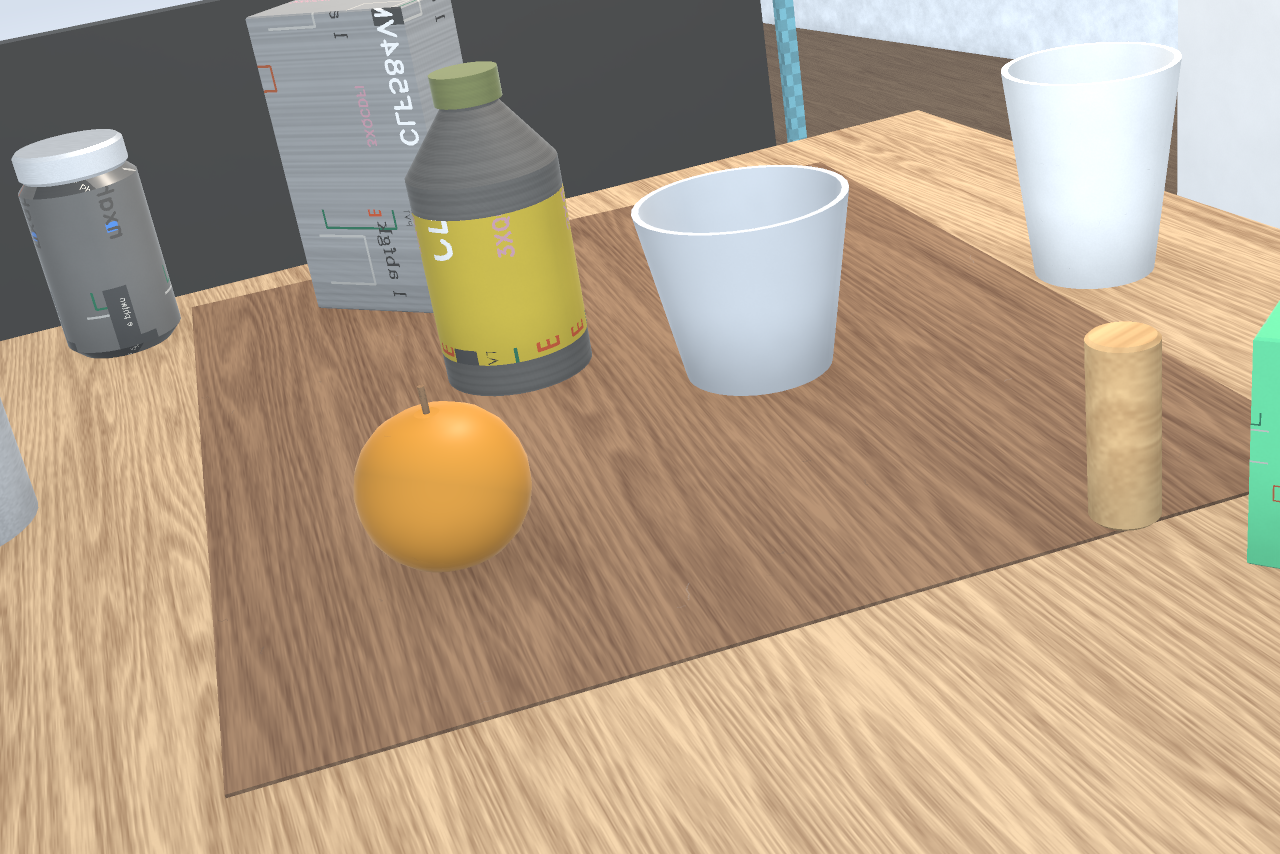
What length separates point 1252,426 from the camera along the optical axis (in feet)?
1.466

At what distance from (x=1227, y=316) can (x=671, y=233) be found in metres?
0.241

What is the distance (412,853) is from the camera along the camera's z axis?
0.405 m

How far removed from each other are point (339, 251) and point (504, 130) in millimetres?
186

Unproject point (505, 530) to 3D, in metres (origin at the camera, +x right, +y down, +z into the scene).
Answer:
(-0.046, 0.036, 0.520)

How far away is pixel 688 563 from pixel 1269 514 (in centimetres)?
18.6

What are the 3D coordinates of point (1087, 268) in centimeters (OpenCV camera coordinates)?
(20.3, -7.2, 68.3)

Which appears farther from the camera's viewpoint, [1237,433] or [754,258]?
[754,258]

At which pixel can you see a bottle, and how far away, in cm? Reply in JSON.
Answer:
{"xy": [495, 241], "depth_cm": 64.3}

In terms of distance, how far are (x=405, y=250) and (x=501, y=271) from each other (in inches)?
5.58

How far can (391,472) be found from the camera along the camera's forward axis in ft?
1.663

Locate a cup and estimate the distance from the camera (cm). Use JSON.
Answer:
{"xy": [1093, 156], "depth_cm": 65.4}

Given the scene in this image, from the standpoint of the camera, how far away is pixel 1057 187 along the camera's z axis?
2.195 feet

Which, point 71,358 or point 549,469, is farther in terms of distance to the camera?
point 71,358

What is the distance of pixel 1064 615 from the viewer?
46.0 centimetres

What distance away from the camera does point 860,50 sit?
482.4cm

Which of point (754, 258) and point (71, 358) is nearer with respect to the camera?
point (754, 258)

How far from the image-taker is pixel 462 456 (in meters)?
0.507

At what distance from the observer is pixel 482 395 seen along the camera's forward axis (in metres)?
0.677
